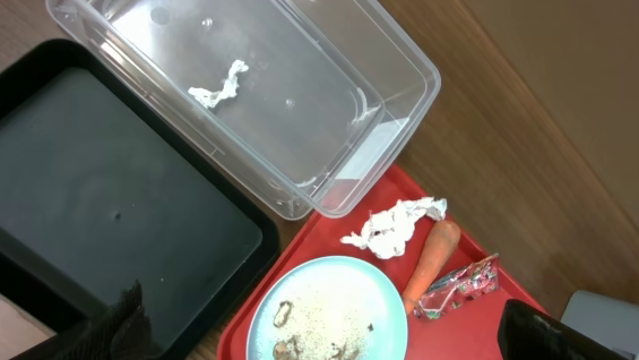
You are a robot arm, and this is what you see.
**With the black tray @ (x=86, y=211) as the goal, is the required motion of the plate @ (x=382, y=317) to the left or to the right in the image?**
left

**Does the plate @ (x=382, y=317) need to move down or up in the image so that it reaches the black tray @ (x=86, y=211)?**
up

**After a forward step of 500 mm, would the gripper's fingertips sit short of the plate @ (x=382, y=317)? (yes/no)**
no

